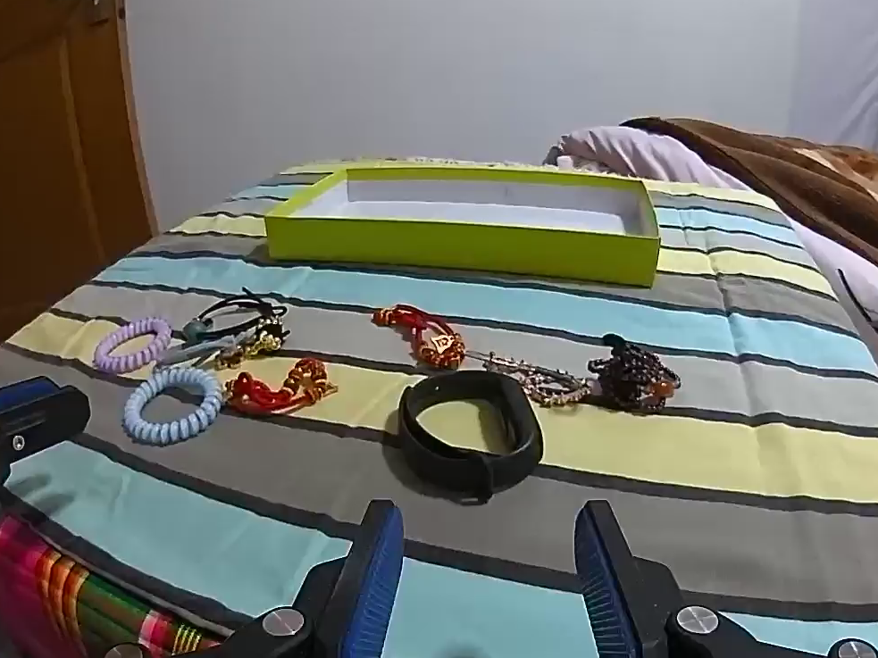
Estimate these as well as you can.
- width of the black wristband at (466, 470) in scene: 5.4cm
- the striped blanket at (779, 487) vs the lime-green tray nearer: the striped blanket
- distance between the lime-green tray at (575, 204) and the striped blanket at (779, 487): 33.5cm
